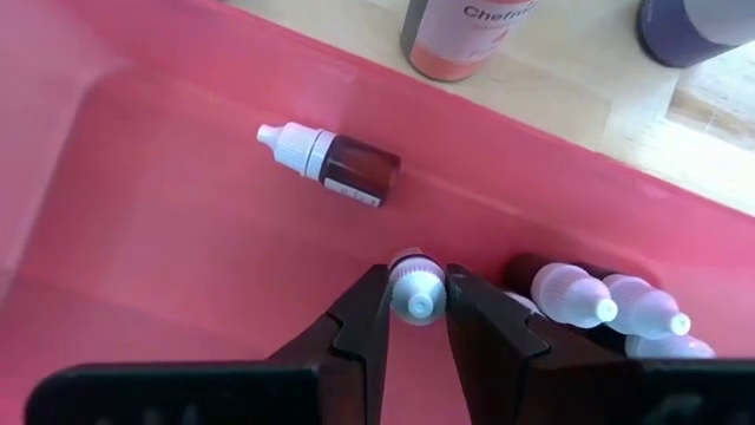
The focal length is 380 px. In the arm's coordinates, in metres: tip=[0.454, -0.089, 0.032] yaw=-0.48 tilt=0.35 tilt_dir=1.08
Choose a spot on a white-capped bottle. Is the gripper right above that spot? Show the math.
White-capped bottle: at (651, 318)
Spot straight below the gripper: (421, 279)
Error right in the picture ≈ 0.063 m
Error up in the picture ≈ -0.010 m
Picture right, in the arm's axes = (cos(yaw), sin(yaw)) = (cos(-0.48), sin(-0.48)) = (0.887, -0.462)
Picture up, in the arm's axes = (-sin(yaw), cos(yaw)) = (0.462, 0.887)
Move = error right × picture right + error up × picture up = 0.063 × (0.887, -0.462) + (-0.010) × (0.462, 0.887) = (0.051, -0.038) m
Target = tip + move = (0.454, -0.089) + (0.051, -0.038) = (0.505, -0.127) m
Length of the move = √(0.051² + (-0.038)²) = 0.064 m
Lined up (within 0.02 m)? 0.064 ≥ 0.02, so no
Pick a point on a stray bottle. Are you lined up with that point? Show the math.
Stray bottle: at (355, 169)
Spot straight below the gripper: (421, 279)
Error right in the picture ≈ -0.020 m
Error up in the picture ≈ 0.032 m
Picture right, in the arm's axes = (cos(yaw), sin(yaw)) = (cos(-0.48), sin(-0.48)) = (0.887, -0.462)
Picture up, in the arm's axes = (-sin(yaw), cos(yaw)) = (0.462, 0.887)
Move = error right × picture right + error up × picture up = -0.020 × (0.887, -0.462) + 0.032 × (0.462, 0.887) = (-0.003, 0.038) m
Target = tip + move = (0.454, -0.089) + (-0.003, 0.038) = (0.451, -0.051) m
Length of the move = √((-0.003)² + 0.038²) = 0.038 m
Lined up (within 0.02 m)? 0.038 ≥ 0.02, so no
